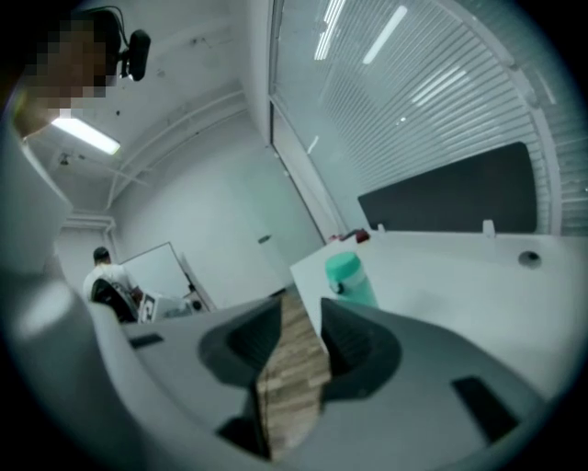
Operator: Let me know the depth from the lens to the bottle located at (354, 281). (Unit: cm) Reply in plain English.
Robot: From the lens, the bottle located at (354, 281) is about 18 centimetres away.
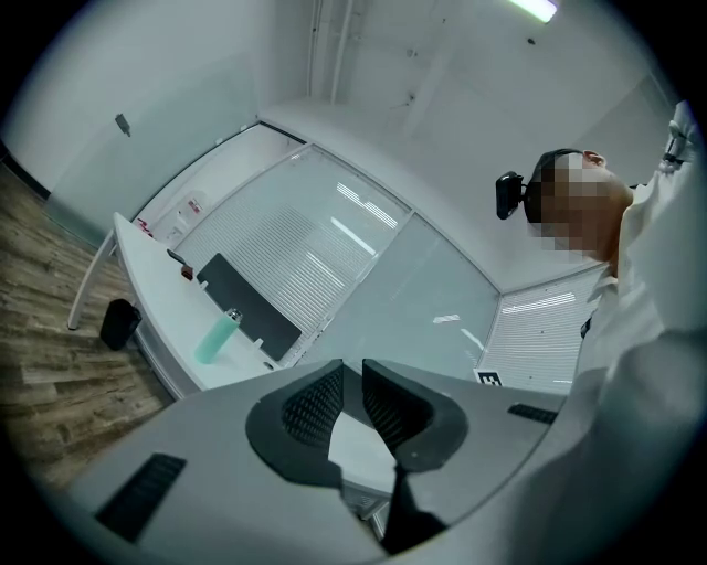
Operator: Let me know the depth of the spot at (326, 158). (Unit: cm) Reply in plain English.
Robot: From the lens, the spot at (326, 158) is about 144 centimetres away.
